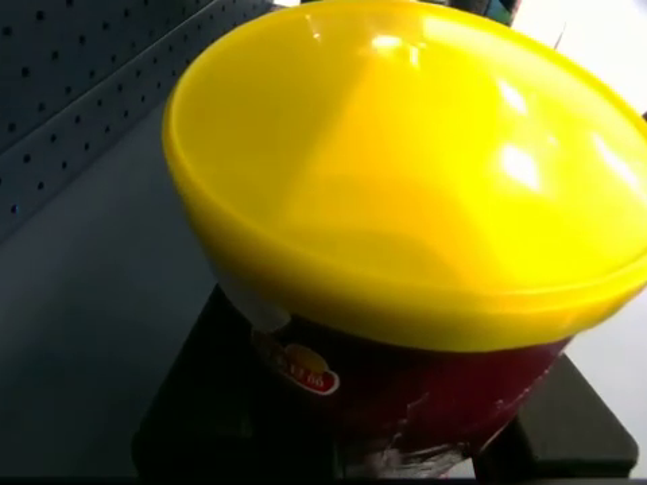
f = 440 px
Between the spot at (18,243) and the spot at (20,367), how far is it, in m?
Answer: 0.097m
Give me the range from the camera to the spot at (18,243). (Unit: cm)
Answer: 29.7cm
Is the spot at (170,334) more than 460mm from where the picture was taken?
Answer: no
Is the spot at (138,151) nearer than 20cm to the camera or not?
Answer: no
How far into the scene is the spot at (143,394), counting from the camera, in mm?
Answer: 237mm
